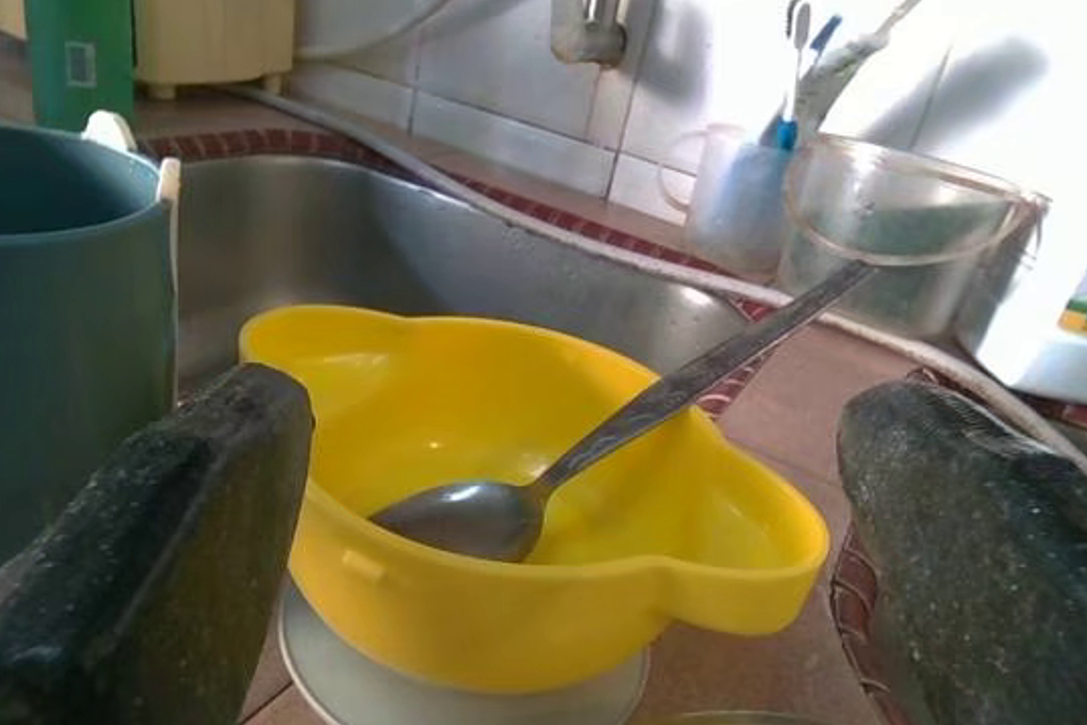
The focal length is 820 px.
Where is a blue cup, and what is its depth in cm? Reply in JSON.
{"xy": [21, 242], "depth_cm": 15.1}
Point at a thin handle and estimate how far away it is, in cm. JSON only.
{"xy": [701, 373], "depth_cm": 21.7}
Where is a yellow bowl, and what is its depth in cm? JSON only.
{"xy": [677, 529], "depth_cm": 20.6}
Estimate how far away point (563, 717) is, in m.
0.190
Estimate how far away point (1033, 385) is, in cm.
42.6
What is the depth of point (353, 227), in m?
0.627
